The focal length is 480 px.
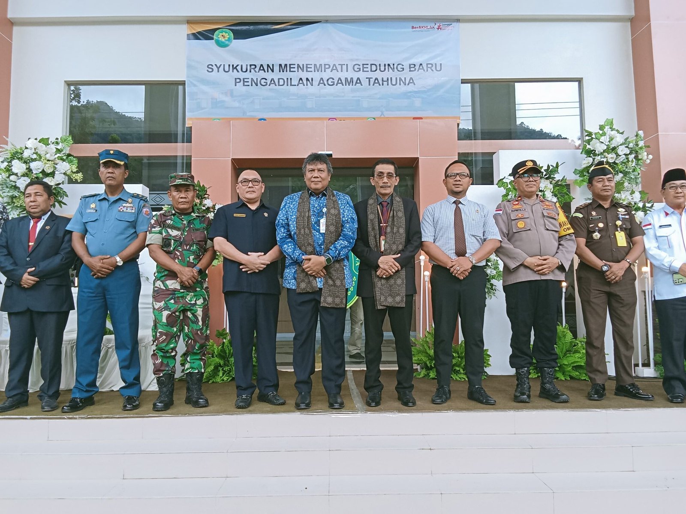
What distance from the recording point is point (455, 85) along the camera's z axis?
552 centimetres

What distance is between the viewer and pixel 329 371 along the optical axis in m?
3.12

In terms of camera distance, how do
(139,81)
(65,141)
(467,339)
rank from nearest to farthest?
1. (467,339)
2. (65,141)
3. (139,81)

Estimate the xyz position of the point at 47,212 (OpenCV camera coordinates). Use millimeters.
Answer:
(-2195, -329, 3551)

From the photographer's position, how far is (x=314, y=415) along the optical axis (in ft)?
9.51

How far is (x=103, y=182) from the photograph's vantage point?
3385mm

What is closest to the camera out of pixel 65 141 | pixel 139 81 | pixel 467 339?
pixel 467 339

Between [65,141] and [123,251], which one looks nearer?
[123,251]

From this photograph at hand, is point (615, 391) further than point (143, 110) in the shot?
No

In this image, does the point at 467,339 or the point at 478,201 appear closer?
the point at 467,339

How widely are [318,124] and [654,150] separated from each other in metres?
3.66

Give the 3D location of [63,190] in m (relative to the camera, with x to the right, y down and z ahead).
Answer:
(-2.58, -0.61, 4.40)

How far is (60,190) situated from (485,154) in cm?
453

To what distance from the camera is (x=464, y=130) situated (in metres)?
5.71

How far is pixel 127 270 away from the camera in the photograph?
3.33 meters

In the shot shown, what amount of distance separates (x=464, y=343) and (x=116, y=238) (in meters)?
2.67

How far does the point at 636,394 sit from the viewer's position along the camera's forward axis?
3.33 m

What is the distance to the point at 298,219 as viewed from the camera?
320 centimetres

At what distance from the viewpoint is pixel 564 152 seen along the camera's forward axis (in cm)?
484

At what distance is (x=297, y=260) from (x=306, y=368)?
71 cm

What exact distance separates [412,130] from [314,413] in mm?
3501

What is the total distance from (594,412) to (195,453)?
2.43 meters

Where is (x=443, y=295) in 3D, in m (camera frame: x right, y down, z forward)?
(0.70, 0.27, 3.31)
